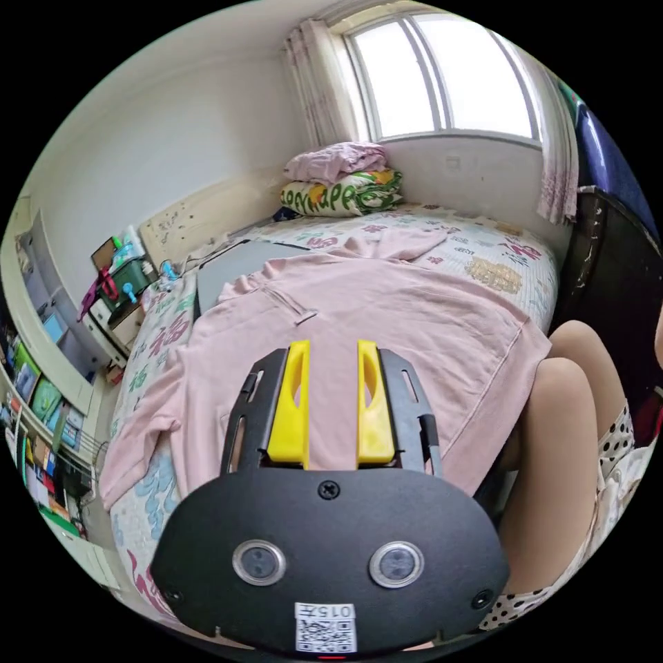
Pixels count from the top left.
point [329, 420] compared to point [360, 218], nearer	point [329, 420]
less depth (point [445, 459] vs point [190, 229])	point [445, 459]
range to point [283, 239]	5.0 ft
point [214, 191] distance from lens	6.7 ft
depth to point [233, 276]	3.7 ft
estimated 3D distance, point [283, 239] to point [445, 459]	5.8 ft
